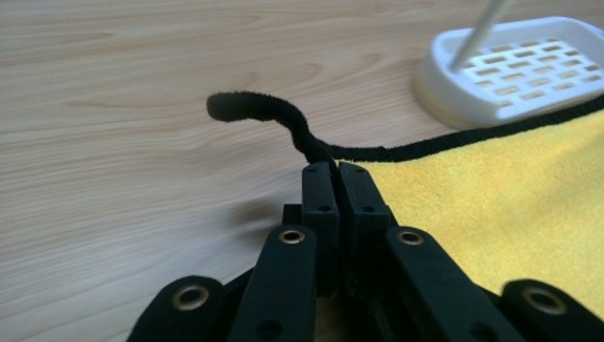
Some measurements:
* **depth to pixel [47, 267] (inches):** 4.5
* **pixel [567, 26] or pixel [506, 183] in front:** pixel [506, 183]
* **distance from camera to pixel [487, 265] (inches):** 4.4
